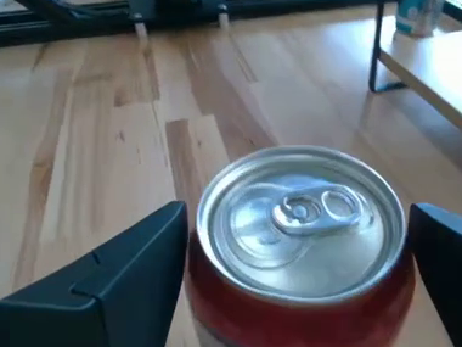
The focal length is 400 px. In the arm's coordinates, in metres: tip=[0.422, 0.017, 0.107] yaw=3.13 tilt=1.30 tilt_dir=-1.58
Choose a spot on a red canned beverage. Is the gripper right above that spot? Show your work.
Red canned beverage: at (299, 281)
Spot straight below the gripper: (307, 218)
Error right in the picture ≈ -0.004 m
Error up in the picture ≈ -0.023 m
Picture right, in the arm's axes = (cos(yaw), sin(yaw)) = (cos(3.13), sin(3.13)) = (-1.000, 0.012)
Picture up, in the arm's axes = (-sin(yaw), cos(yaw)) = (-0.012, -1.000)
Move = error right · picture right + error up · picture up = -0.004 · (-1.000, 0.012) + (-0.023) · (-0.012, -1.000) = (0.004, 0.023) m
Target = tip + move = (0.422, 0.017) + (0.004, 0.023) = (0.426, 0.040) m
Distance to move = √(0.004² + 0.023²) = 0.023 m
Lined up (within 0.02 m)? 0.023 ≥ 0.02, so no
